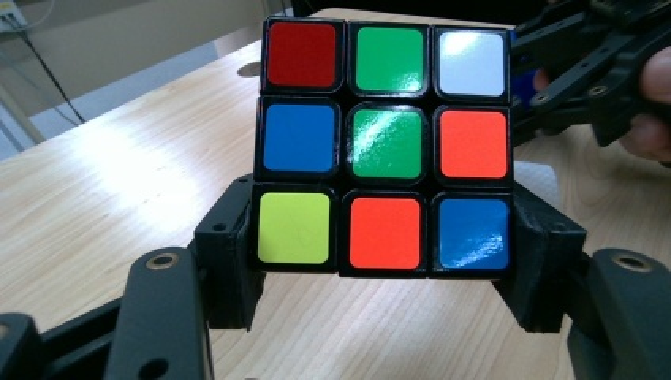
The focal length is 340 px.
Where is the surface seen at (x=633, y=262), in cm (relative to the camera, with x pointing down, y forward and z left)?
(1.4, 6.6, -5.8)

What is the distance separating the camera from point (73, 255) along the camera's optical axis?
23.8 centimetres

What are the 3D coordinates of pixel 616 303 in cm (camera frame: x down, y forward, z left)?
(1.9, 5.7, -4.8)

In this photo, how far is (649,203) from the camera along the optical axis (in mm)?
213

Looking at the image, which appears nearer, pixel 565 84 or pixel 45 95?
pixel 565 84

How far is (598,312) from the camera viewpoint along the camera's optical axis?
0.063m

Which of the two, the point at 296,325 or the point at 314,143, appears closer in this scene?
the point at 314,143

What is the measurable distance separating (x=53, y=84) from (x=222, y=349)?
4.832ft

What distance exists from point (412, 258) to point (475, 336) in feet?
0.396

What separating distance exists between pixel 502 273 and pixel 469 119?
0.034m

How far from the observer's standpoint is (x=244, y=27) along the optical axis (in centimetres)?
172.9

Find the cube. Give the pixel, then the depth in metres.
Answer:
(385,143), 0.077 metres

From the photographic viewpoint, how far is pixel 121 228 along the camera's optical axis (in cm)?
25.3

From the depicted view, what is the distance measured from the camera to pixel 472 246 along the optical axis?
75mm

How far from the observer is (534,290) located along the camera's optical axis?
7.2 cm

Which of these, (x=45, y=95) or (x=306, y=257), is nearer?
(x=306, y=257)

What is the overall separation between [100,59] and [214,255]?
1.580 m

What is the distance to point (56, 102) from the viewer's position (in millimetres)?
1246
